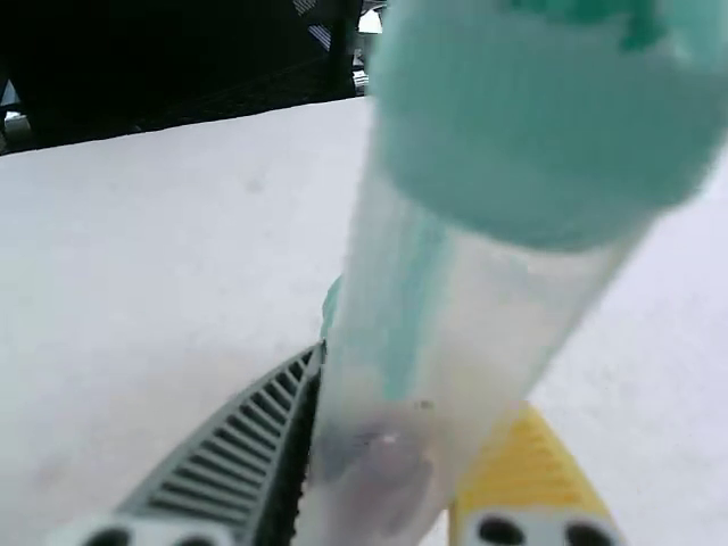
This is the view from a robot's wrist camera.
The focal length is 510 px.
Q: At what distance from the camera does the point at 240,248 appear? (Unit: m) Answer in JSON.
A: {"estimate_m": 0.344}
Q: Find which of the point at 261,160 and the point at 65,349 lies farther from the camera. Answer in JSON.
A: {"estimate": "point at 261,160"}
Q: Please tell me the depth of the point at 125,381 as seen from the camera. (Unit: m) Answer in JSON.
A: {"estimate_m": 0.271}
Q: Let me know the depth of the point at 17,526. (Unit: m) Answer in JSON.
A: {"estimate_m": 0.218}
